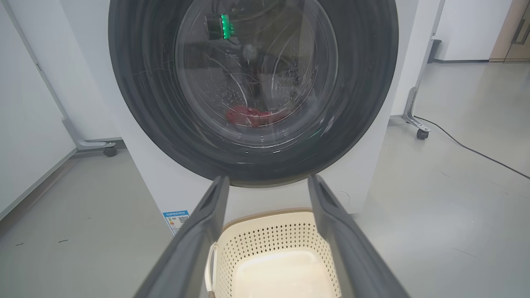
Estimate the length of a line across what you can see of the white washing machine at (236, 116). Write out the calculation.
Real size ≈ 54.0 cm
Endpoints: (112, 116), (388, 116)
Size in the image = 388 − 112 = 276 px
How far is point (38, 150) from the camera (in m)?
0.78
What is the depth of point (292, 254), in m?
0.51
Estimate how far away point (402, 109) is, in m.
1.07
